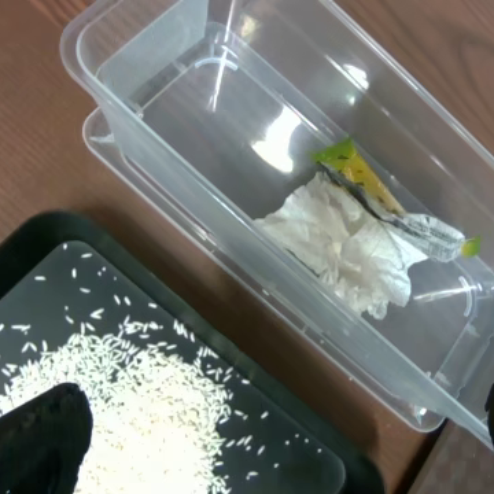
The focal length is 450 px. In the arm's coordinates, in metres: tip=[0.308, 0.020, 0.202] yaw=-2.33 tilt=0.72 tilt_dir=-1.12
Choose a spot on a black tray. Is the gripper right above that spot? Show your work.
Black tray: pixel (308, 459)
Where the gripper would land: (188, 362)
Offset right in the image ≈ 0.083 m
Offset up in the image ≈ -0.064 m
Image right, in the arm's axes = (cos(yaw), sin(yaw)) = (cos(-2.33), sin(-2.33)) = (-0.688, -0.725)
Image up, in the arm's axes = (-sin(yaw), cos(yaw)) = (0.725, -0.688)
Move = offset right * image right + offset up * image up = 0.083 * (-0.688, -0.725) + (-0.064) * (0.725, -0.688) = (-0.104, -0.016) m
New position = tip + move = (0.308, 0.020) + (-0.104, -0.016) = (0.204, 0.004) m
Distance to move = sqrt((-0.104)^2 + (-0.016)^2) = 0.105 m
Lined up (within 0.02 m)? 0.105 >= 0.02, so no
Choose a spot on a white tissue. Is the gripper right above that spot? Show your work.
White tissue: pixel (345, 244)
Where the gripper would land: (188, 362)
Offset right in the image ≈ 0.093 m
Offset up in the image ≈ 0.077 m
Image right, in the arm's axes = (cos(yaw), sin(yaw)) = (cos(-2.33), sin(-2.33)) = (-0.688, -0.725)
Image up, in the arm's axes = (-sin(yaw), cos(yaw)) = (0.725, -0.688)
Move = offset right * image right + offset up * image up = 0.093 * (-0.688, -0.725) + 0.077 * (0.725, -0.688) = (-0.008, -0.120) m
New position = tip + move = (0.308, 0.020) + (-0.008, -0.120) = (0.300, -0.100) m
Distance to move = sqrt((-0.008)^2 + (-0.120)^2) = 0.120 m
Lined up (within 0.02 m)? 0.120 >= 0.02, so no
